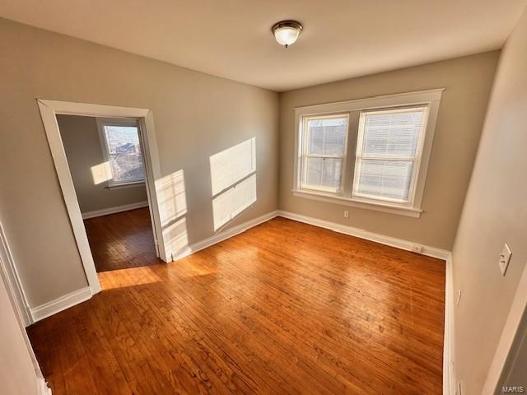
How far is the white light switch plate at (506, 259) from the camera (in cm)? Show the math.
Edges: (509, 246), (500, 272)
Actual size ~ 12.4 cm
Apparent size = sqrt((509 - 500)**2 + (272 - 246)**2) = 28 px
Focal length ~ 210 px
Depth = focal length * actual size / apparent size = 210 * 12.4 / 28 = 93.0 cm
